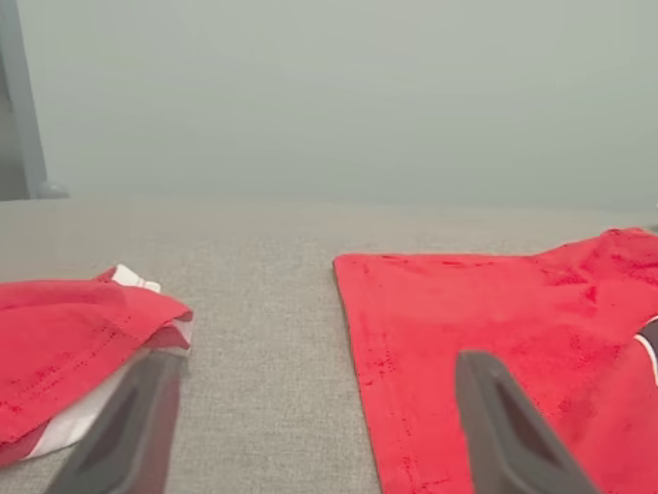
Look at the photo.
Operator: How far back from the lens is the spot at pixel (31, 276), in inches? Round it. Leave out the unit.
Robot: 17
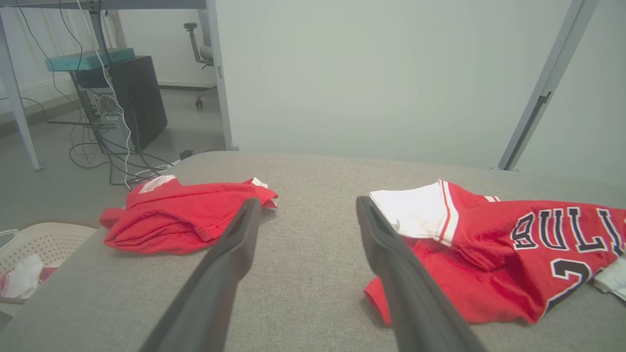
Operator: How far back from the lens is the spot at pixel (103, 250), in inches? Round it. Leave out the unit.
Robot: 12
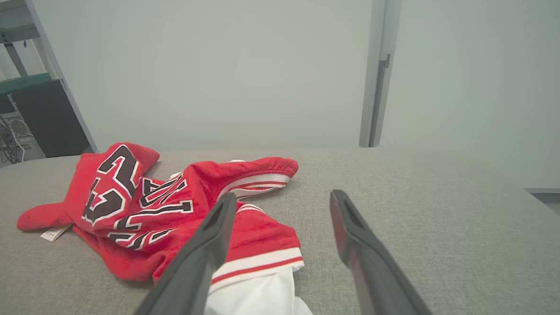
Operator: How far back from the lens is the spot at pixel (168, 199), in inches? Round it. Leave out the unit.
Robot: 9
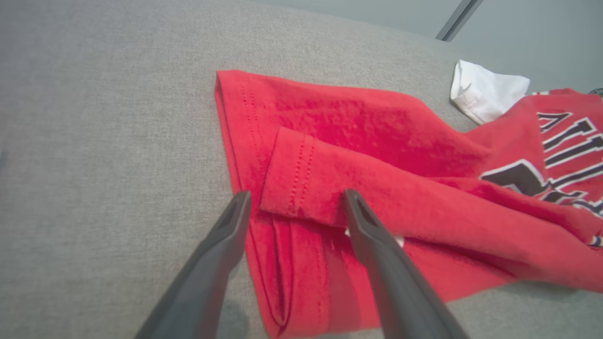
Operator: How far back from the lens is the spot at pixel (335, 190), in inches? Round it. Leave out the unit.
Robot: 4
